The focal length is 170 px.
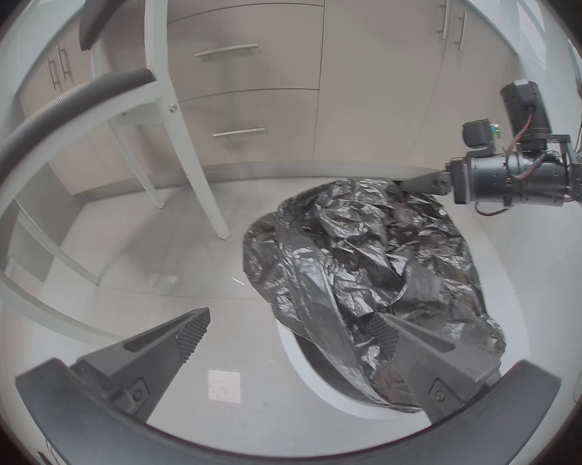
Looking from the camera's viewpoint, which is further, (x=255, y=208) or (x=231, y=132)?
(x=255, y=208)

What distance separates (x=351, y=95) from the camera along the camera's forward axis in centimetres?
38.1

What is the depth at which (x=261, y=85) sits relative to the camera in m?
0.349

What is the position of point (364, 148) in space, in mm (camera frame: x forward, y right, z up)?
(520, 255, 287)

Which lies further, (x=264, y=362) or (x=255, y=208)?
(x=255, y=208)

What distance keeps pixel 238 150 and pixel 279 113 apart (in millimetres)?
174

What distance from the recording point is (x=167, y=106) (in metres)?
0.186

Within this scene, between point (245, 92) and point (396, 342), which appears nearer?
point (396, 342)

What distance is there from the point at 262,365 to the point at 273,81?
665 mm

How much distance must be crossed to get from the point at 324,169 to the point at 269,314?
0.555m

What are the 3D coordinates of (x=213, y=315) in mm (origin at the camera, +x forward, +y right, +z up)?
(353, -179, -194)

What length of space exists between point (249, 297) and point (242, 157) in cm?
43.1

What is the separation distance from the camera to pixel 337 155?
0.542 meters

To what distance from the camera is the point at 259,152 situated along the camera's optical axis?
20.19 inches

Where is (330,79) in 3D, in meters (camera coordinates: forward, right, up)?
(0.346, 0.108, 0.402)

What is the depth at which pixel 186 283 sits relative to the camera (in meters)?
0.394

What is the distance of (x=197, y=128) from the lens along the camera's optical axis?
16.45 inches

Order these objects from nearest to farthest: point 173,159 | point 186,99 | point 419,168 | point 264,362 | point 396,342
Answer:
point 396,342, point 264,362, point 186,99, point 173,159, point 419,168

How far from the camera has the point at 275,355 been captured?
0.308 m

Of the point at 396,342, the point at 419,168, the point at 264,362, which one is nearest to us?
the point at 396,342

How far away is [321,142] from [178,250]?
561mm

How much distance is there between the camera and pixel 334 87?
1.192 ft

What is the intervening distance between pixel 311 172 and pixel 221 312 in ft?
1.890
